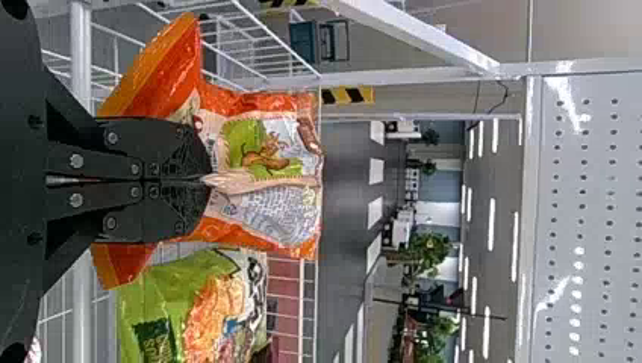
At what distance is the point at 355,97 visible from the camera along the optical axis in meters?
2.103

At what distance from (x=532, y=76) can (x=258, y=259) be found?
1.262 feet

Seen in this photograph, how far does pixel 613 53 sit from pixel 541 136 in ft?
6.009

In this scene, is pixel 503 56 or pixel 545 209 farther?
pixel 503 56

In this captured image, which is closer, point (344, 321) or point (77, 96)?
point (77, 96)

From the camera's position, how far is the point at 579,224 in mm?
355

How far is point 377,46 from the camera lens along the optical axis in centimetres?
200.7

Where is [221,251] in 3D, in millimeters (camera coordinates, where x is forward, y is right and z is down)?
(353, -107, 77)

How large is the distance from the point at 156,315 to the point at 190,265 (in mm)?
60

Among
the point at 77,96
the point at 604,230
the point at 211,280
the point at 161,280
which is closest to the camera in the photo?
the point at 77,96

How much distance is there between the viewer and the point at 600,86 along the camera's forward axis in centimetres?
34.6

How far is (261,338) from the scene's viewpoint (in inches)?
16.69

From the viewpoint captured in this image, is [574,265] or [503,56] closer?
[574,265]

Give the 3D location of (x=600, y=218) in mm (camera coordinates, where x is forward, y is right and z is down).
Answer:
(349, 300, 41)

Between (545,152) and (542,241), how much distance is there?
0.328 ft

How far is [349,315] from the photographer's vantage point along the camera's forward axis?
517.0cm

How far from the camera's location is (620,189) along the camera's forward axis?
1.129 ft

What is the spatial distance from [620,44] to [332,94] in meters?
1.506

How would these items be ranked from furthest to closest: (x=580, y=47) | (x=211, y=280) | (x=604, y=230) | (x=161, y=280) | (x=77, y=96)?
(x=580, y=47) → (x=604, y=230) → (x=211, y=280) → (x=161, y=280) → (x=77, y=96)

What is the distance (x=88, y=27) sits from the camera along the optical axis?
23.3 centimetres

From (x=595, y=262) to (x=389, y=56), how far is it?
184.6 cm

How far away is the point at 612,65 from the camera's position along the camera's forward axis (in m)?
0.343

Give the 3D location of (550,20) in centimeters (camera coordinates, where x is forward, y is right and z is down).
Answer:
(168.9, 119.3, -83.4)
